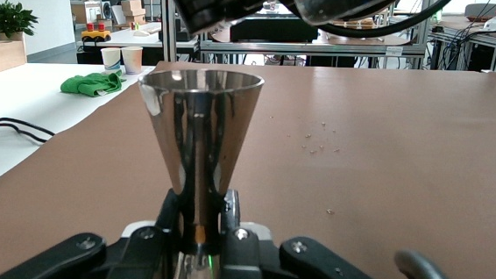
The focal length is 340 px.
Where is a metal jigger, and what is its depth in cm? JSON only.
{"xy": [200, 108], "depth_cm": 10.7}
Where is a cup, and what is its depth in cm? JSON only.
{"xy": [131, 53], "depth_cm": 116.2}
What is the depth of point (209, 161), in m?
0.115
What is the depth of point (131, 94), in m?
0.918
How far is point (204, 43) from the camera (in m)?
1.861
